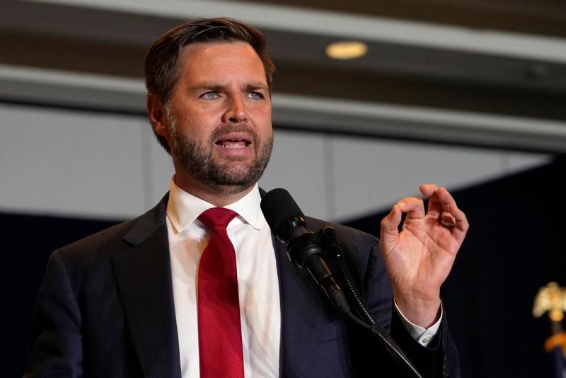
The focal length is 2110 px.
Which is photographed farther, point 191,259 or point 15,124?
point 15,124

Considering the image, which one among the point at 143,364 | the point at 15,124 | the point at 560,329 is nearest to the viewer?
the point at 143,364

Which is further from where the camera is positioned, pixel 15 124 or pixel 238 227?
pixel 15 124

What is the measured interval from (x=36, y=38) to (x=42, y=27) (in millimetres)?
383

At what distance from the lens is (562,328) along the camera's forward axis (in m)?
11.1

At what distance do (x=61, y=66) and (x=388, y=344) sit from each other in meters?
8.82

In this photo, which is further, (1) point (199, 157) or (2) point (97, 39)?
(2) point (97, 39)

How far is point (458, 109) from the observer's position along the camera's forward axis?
13609mm

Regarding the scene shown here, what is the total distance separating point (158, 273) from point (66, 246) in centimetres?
30

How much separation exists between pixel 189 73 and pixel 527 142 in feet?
34.7

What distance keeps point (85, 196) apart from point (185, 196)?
818 centimetres

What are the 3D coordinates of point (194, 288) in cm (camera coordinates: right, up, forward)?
(-16, -18, 380)

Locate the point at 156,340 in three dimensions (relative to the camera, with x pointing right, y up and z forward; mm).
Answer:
(-214, -256, 3578)

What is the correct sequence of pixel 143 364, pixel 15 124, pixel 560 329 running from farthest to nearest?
1. pixel 15 124
2. pixel 560 329
3. pixel 143 364

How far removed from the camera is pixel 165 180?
12.4 meters

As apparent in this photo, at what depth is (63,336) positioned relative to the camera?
365 cm

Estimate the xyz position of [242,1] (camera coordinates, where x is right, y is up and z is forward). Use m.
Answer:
(-0.20, 0.92, 10.34)

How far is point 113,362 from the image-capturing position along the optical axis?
3602mm

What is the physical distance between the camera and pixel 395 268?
348 centimetres

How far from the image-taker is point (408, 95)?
13281mm

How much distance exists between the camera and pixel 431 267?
3.46 metres

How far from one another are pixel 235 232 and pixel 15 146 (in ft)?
27.0

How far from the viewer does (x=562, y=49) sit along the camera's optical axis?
12.2m
